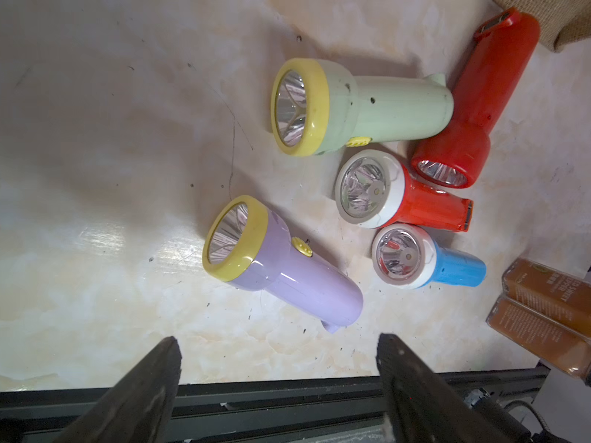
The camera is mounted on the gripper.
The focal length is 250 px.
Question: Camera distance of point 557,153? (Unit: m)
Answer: about 0.330 m

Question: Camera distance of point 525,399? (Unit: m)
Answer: about 0.546 m

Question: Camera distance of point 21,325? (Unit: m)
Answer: about 0.118 m

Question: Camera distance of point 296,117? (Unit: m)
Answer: about 0.124 m

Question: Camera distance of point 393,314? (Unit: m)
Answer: about 0.268 m

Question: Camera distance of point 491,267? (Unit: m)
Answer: about 0.335 m

